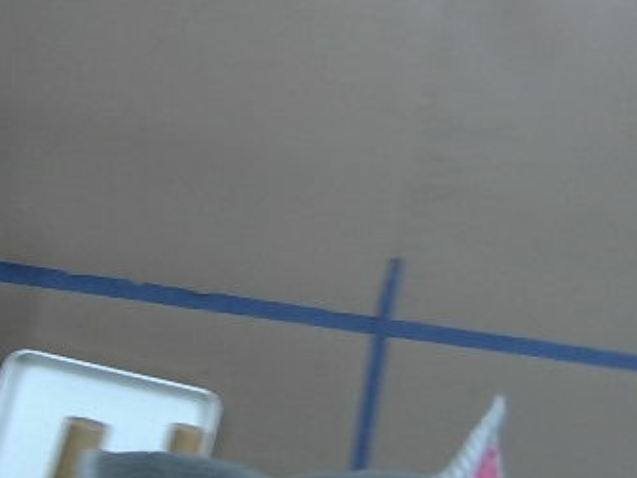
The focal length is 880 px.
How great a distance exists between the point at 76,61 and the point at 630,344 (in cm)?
35.1

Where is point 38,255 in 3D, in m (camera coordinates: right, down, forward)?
(-0.137, 0.008, 0.433)

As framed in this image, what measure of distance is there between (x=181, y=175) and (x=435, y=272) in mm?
149

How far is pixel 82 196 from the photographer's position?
43.8 centimetres

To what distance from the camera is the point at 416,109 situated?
1.594 feet

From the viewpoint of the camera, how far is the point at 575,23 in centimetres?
51.2

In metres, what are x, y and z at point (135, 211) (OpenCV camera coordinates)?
(-0.092, -0.014, 0.446)

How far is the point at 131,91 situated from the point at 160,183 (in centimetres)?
4.7

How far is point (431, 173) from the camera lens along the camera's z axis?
0.49m

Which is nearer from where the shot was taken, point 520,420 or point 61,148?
point 61,148

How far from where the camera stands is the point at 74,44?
43.7 cm

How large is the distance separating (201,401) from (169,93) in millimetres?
158

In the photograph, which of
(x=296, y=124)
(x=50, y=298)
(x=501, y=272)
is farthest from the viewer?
(x=501, y=272)

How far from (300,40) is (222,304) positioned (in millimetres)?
145

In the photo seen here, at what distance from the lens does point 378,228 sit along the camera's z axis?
0.48 metres

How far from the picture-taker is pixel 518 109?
50.3 cm

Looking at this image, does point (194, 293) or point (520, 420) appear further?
point (520, 420)

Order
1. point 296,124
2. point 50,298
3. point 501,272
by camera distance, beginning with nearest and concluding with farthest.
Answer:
1. point 50,298
2. point 296,124
3. point 501,272

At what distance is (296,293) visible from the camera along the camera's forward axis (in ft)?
1.54

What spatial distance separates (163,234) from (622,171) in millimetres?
271

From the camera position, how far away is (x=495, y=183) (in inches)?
19.66

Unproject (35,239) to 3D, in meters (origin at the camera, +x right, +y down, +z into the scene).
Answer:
(-0.138, 0.001, 0.433)

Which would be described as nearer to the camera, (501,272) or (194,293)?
(194,293)
